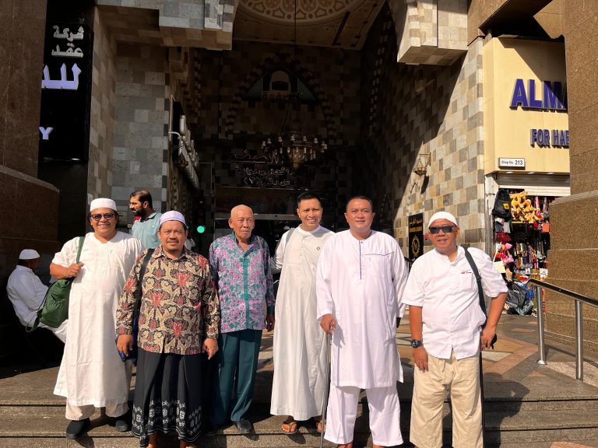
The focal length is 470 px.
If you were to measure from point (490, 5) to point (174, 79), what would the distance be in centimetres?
654

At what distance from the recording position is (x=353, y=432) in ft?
11.3

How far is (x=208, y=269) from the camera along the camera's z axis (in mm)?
3205

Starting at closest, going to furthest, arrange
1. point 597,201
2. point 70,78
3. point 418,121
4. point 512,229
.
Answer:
point 597,201, point 70,78, point 512,229, point 418,121

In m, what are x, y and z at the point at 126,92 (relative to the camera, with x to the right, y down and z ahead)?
(-3.39, -2.59, 9.27)

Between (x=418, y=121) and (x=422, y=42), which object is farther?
(x=418, y=121)

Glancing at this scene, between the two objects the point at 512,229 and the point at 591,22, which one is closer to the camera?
the point at 591,22

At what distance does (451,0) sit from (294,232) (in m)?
7.72

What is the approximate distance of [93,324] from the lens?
3242 millimetres

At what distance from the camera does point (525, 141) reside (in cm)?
860

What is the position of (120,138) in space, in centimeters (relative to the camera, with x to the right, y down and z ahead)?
(-349, -166, 920)

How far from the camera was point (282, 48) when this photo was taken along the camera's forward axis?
16.3 m

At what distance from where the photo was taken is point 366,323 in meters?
3.13

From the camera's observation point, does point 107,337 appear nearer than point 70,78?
Yes

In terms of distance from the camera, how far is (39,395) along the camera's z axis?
3.69 m

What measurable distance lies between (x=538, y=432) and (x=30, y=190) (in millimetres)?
5366

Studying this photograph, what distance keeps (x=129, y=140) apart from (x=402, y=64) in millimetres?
7222

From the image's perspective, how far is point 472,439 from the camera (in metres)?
2.93

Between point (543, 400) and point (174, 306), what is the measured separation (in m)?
3.09

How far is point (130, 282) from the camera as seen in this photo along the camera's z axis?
308 cm

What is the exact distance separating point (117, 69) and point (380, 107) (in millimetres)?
7957

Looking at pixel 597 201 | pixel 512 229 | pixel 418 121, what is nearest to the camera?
pixel 597 201

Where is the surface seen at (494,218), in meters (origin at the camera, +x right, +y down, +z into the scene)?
(3.57, -0.09, 8.62)
